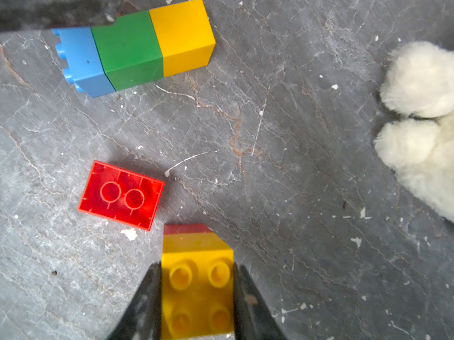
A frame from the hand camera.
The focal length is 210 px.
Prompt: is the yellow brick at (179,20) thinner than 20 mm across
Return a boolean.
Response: False

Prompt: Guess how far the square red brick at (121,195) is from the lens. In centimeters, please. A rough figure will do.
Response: I'd say 14 cm.

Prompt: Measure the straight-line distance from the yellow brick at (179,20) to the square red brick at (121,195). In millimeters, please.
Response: That's roughly 115 mm.

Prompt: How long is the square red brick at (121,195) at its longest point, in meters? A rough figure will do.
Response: 0.05 m.

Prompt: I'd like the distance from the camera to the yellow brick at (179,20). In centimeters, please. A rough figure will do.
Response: Depth: 14 cm.

